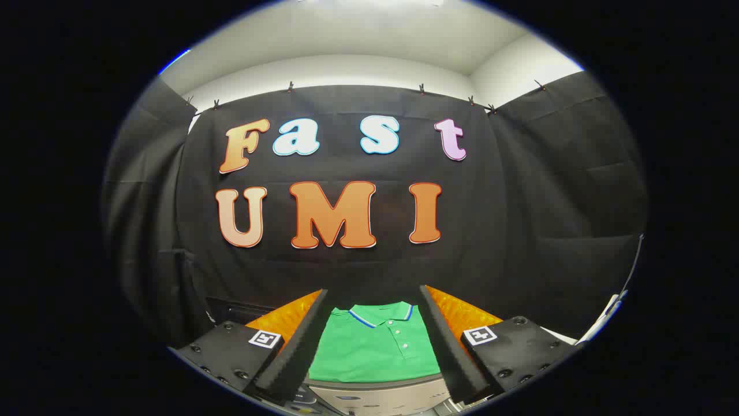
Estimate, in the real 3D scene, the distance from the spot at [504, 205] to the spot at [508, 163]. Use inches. 12.2 inches
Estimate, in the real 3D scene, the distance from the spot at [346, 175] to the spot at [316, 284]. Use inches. 23.7 inches
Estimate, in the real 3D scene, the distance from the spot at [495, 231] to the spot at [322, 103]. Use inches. 51.5 inches
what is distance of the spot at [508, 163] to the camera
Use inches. 35.6 inches
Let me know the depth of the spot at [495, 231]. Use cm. 92.4 centimeters
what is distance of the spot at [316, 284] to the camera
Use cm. 78.3 centimeters
